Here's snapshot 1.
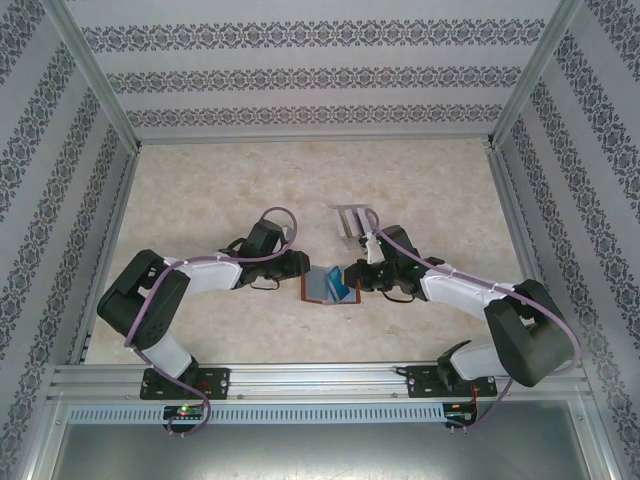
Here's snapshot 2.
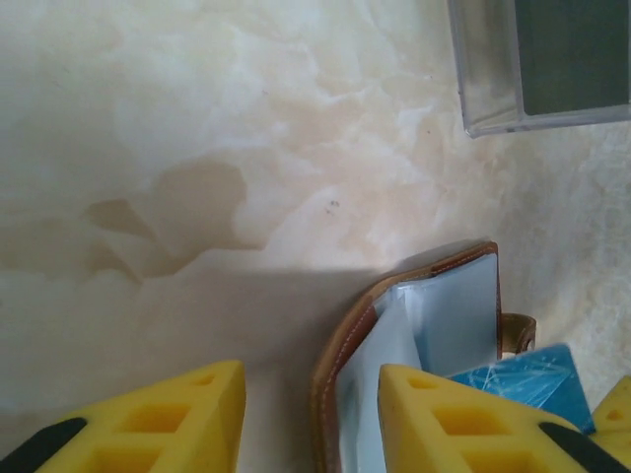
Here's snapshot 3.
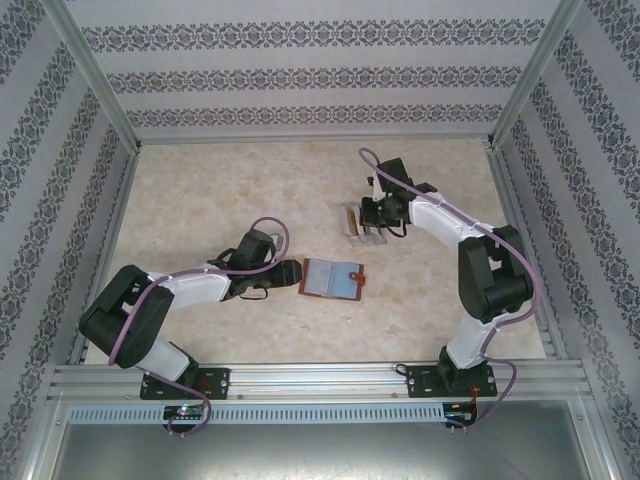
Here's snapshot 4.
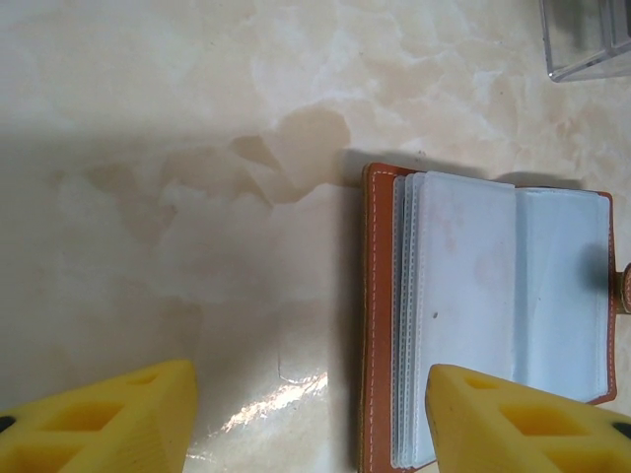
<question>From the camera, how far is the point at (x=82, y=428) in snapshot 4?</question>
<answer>0.07m</answer>
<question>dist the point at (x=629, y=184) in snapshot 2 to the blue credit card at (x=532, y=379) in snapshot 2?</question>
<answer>0.34m</answer>
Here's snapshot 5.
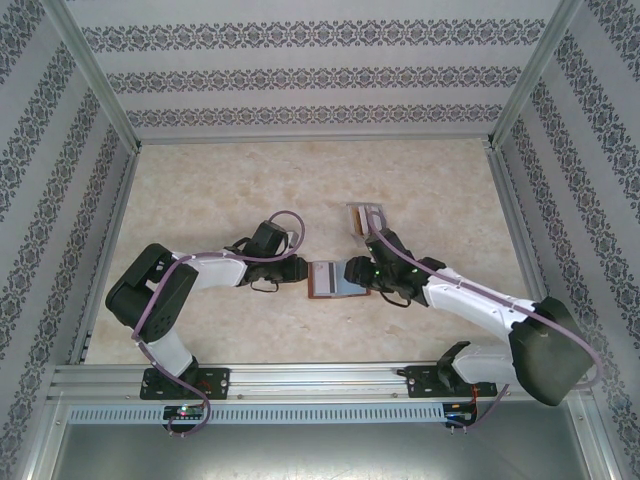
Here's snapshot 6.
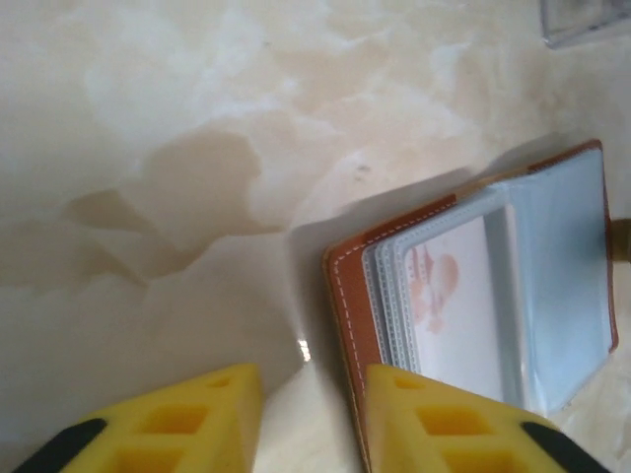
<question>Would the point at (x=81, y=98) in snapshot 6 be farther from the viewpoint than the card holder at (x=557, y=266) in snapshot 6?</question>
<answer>no</answer>
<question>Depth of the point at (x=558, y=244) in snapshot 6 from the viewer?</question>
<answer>0.14m</answer>
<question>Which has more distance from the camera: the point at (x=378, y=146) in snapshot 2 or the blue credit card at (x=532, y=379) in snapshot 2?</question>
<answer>the point at (x=378, y=146) in snapshot 2</answer>
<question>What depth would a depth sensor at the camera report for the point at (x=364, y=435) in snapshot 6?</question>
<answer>0.11m</answer>
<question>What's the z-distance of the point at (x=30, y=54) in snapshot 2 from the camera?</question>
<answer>0.08m</answer>
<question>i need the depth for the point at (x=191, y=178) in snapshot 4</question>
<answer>0.10m</answer>
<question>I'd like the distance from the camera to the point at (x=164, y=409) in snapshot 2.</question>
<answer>0.07m</answer>
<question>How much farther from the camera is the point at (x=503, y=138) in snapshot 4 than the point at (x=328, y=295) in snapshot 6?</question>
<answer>0.07m</answer>
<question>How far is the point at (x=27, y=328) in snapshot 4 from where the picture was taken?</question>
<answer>0.08m</answer>
